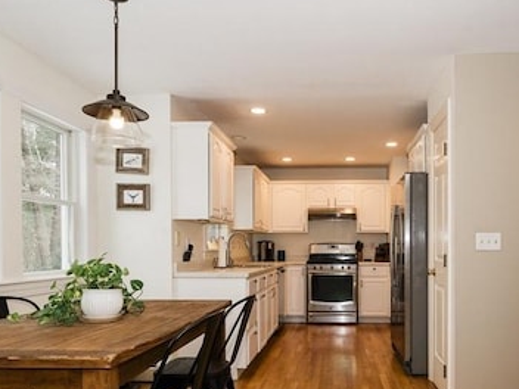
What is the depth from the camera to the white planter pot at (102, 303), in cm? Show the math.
Edge pixels: (80, 304), (124, 304)
Actual size across the view ≈ 19.5 cm
Size in the image = 124 − 80 = 44 px
Focal length ≈ 450 px
Depth = focal length × actual size / size in the image = 450 × 19.5 / 44 = 199.4 cm
